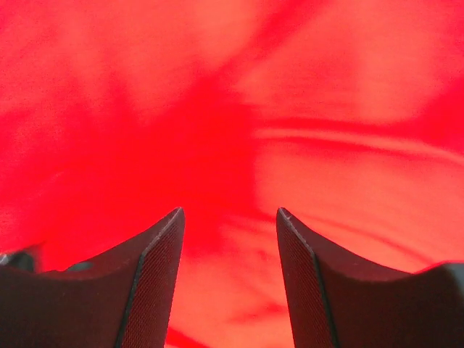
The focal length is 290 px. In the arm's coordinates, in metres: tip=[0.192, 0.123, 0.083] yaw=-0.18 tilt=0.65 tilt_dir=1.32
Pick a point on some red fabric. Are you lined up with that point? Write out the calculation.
Red fabric: at (229, 110)
Going straight down, the gripper lands at: (225, 181)
Error right in the picture ≈ 0.002 m
Error up in the picture ≈ 0.053 m
Picture right, in the arm's axes = (cos(yaw), sin(yaw)) = (cos(-0.18), sin(-0.18)) = (0.984, -0.179)
Picture up, in the arm's axes = (-sin(yaw), cos(yaw)) = (0.179, 0.984)
Move = error right * picture right + error up * picture up = 0.002 * (0.984, -0.179) + 0.053 * (0.179, 0.984) = (0.011, 0.052) m
New position = tip + move = (0.192, 0.123) + (0.011, 0.052) = (0.203, 0.175) m
Length of the move = sqrt(0.011^2 + 0.052^2) = 0.053 m
Lined up (within 0.02 m)? 0.053 >= 0.02, so no
